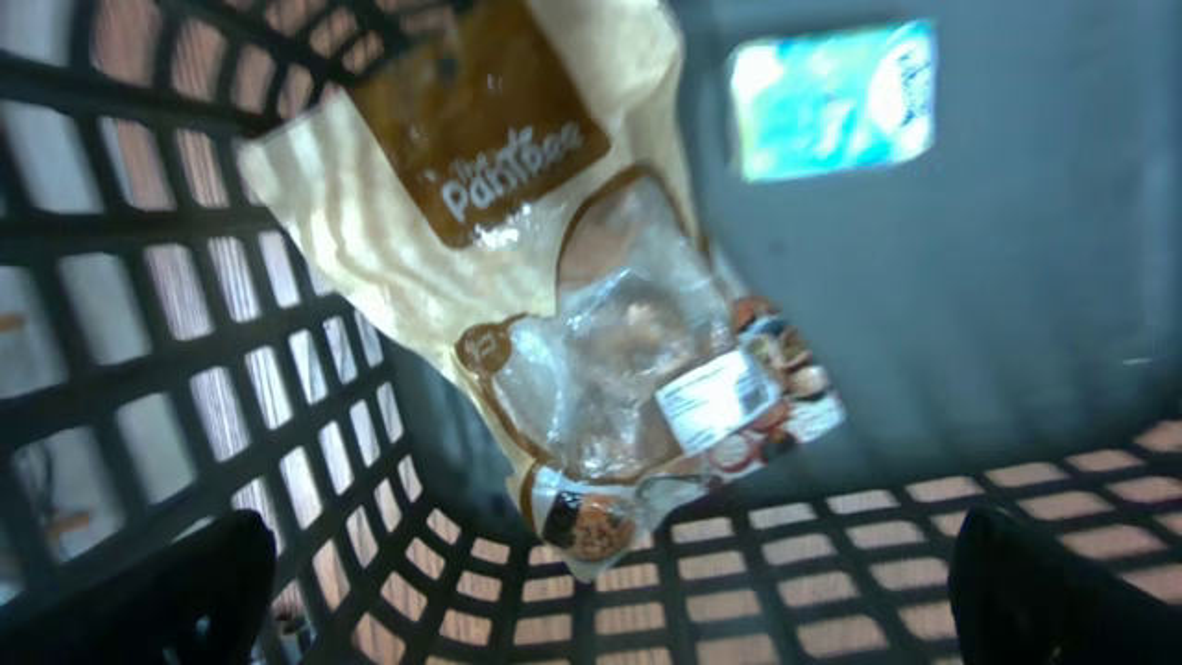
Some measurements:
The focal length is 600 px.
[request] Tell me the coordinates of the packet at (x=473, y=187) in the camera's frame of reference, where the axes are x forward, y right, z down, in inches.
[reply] 8.3, -1.7, -2.0
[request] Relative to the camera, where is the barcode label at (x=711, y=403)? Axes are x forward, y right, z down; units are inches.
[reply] 10.1, 2.0, 1.2
